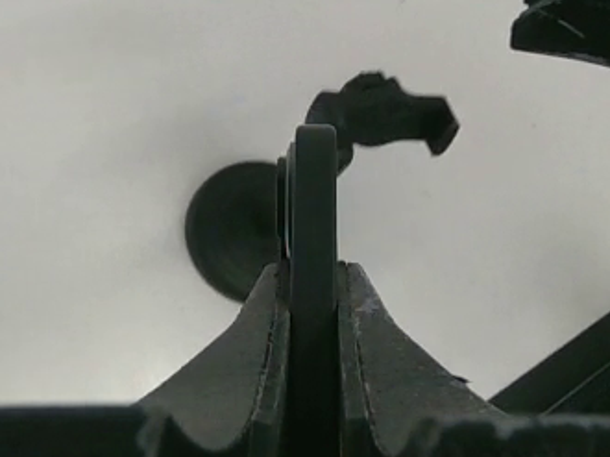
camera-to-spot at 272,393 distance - 0.08 m
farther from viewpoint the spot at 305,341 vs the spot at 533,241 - The spot at 533,241
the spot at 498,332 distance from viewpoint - 0.60 m
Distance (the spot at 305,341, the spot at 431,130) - 0.27 m
